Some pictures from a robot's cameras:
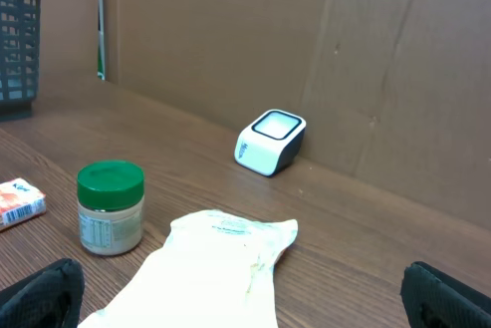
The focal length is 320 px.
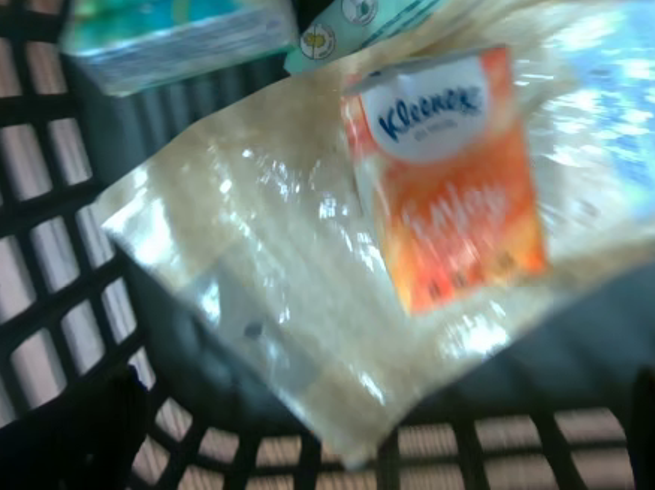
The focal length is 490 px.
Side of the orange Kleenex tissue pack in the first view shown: left.
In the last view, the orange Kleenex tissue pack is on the right.
